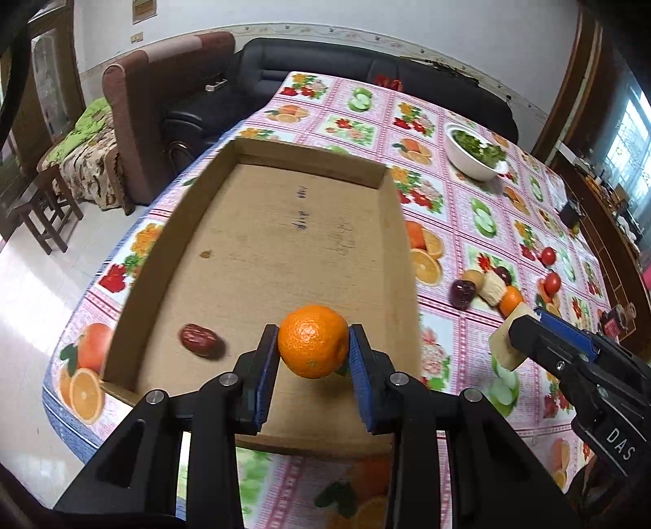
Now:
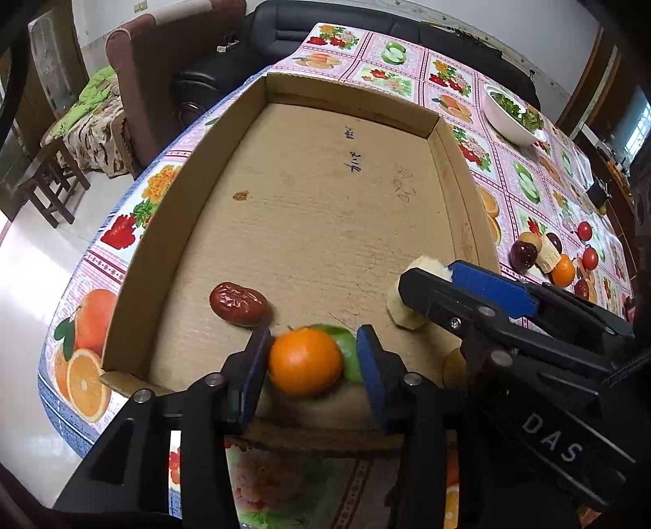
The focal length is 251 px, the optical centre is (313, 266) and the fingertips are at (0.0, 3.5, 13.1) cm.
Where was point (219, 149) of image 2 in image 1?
[192, 210]
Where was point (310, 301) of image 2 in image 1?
[252, 339]
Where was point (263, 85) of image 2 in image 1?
[231, 148]
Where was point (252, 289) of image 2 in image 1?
[209, 329]
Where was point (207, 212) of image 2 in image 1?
[181, 266]
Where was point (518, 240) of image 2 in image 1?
[458, 279]
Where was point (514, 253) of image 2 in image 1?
[453, 292]
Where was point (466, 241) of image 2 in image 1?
[395, 287]
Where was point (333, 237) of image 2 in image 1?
[275, 288]
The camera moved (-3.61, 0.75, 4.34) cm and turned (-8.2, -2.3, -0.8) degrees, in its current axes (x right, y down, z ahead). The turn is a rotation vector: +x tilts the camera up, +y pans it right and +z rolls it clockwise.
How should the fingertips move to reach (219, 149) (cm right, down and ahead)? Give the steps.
Same point in image 1: (192, 210)
Lens distortion: too large to triangulate
Depth by eye ≈ 17.1 cm
Right of the camera ≈ -7.3 cm
Down from the camera ≈ -9.2 cm
From the fingertips = (right, down, depth) − fingertips = (-7.3, -9.2, 17.1) − (0.0, 3.5, 13.1) = (-7.3, -12.7, 4.0) cm
Between the fingers? no
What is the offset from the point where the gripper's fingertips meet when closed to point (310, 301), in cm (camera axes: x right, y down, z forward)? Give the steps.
Same point in image 1: (252, 339)
Lens distortion: small
Corrected for the turn = (252, 339) rotated by (8.2, 2.3, 0.8) degrees = (264, 300)
Parallax in x = 264 − 310 = -46 px
Pixels from centre = 264 − 313 = -49 px
Depth = (focal length × move right − pixels from centre × move ahead) / parallax = (251 × (-3.61) − (-49) × 4.34) / (-46) = (-906.11 − (-212.66)) / (-46) = -693.45 / (-46) = 15.1 cm
Right of the camera = (x − centre x) × depth / focal length = (310 − 313) × 15.1 / 251 = -0.2 cm
Down from the camera = (y − centre y) × depth / focal length = (301 − 266) × 15.1 / 251 = 2.1 cm
From the fingertips = (right, down, depth) − fingertips = (-0.2, 2.1, 15.1) − (0.0, 3.5, 13.1) = (-0.2, -1.4, 2.0) cm
Between the fingers? no
